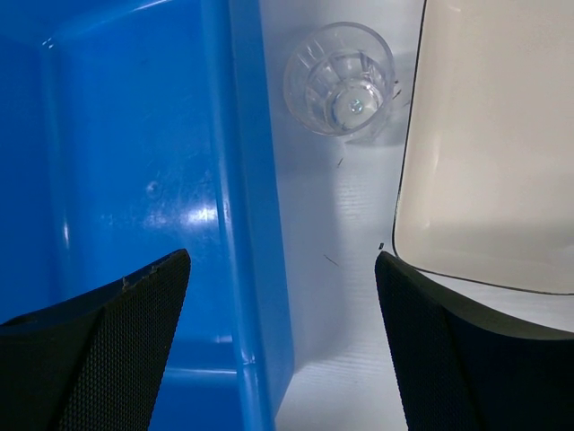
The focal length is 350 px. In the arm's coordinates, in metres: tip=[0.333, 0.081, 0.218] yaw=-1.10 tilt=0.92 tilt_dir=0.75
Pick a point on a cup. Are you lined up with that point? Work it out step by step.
Cup: pixel (341, 75)
Spot straight below the gripper: (361, 232)
Gap right in the picture ≈ -0.018 m
Gap up in the picture ≈ 0.150 m
Picture right, in the arm's axes = (cos(yaw), sin(yaw)) = (cos(-1.10), sin(-1.10)) = (0.454, -0.891)
Picture up, in the arm's axes = (-sin(yaw), cos(yaw)) = (0.891, 0.454)
Move = gap right · picture right + gap up · picture up = -0.018 · (0.454, -0.891) + 0.150 · (0.891, 0.454) = (0.125, 0.084) m
Target = tip + move = (0.333, 0.081) + (0.125, 0.084) = (0.458, 0.165) m
Distance to move = √(0.125² + 0.084²) = 0.151 m
Lined up (within 0.02 m)? 0.151 ≥ 0.02, so no
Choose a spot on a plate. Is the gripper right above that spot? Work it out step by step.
Plate: pixel (493, 153)
Spot straight below the gripper: (361, 232)
Gap right in the picture ≈ 0.113 m
Gap up in the picture ≈ 0.070 m
Picture right, in the arm's axes = (cos(yaw), sin(yaw)) = (cos(-1.10), sin(-1.10)) = (0.454, -0.891)
Picture up, in the arm's axes = (-sin(yaw), cos(yaw)) = (0.891, 0.454)
Move = gap right · picture right + gap up · picture up = 0.113 · (0.454, -0.891) + 0.070 · (0.891, 0.454) = (0.114, -0.069) m
Target = tip + move = (0.333, 0.081) + (0.114, -0.069) = (0.447, 0.012) m
Distance to move = √(0.114² + (-0.069)²) = 0.133 m
Lined up (within 0.02 m)? 0.133 ≥ 0.02, so no
